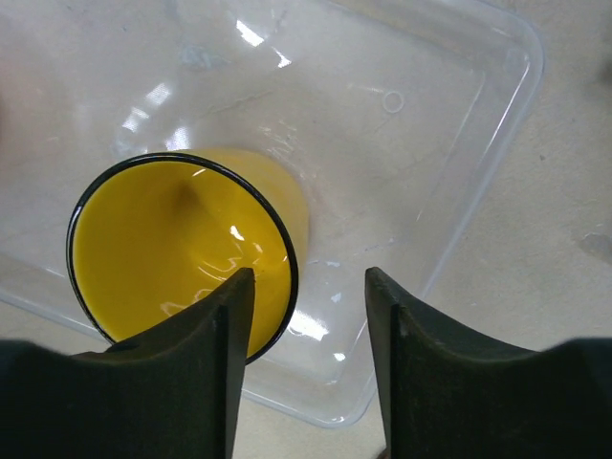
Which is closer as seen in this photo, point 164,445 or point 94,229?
point 164,445

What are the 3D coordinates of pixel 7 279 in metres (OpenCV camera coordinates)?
(-0.204, 0.030, 0.247)

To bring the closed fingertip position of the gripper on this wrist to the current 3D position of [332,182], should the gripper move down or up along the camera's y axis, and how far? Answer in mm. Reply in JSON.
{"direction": "up", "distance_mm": 45}

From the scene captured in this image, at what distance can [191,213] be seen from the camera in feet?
0.699

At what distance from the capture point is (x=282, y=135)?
205 millimetres

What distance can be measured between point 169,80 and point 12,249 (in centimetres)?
15.4

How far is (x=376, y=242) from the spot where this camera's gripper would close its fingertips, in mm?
79

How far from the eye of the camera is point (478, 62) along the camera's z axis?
0.186m

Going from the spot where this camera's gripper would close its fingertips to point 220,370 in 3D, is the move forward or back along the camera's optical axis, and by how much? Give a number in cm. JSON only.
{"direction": "back", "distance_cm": 5.7}

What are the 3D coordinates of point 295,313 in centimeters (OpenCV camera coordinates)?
(-1.0, 4.9, 23.5)

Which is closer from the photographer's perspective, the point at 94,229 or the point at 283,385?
the point at 94,229

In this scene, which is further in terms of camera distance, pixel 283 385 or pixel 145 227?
pixel 283 385

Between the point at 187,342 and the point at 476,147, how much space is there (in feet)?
0.586

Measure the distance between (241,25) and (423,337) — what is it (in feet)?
0.597

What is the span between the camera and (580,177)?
19.8cm

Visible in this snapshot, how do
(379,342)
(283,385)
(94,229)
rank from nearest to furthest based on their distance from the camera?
(379,342) < (94,229) < (283,385)

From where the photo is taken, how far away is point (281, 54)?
0.636ft

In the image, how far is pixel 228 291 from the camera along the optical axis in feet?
0.374

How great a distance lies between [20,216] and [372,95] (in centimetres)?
22.7

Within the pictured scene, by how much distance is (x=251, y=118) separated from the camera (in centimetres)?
20.4

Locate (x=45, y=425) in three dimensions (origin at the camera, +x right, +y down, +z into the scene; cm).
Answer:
(-2.7, 2.0, 3.8)

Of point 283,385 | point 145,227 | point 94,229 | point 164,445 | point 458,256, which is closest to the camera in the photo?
point 164,445

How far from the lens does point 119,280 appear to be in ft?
0.535

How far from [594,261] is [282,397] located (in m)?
0.208

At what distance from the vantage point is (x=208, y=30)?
194 mm

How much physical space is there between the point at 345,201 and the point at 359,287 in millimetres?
53

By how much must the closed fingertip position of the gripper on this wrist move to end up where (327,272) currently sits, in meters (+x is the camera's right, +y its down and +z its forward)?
(0.010, 0.007, 0.076)
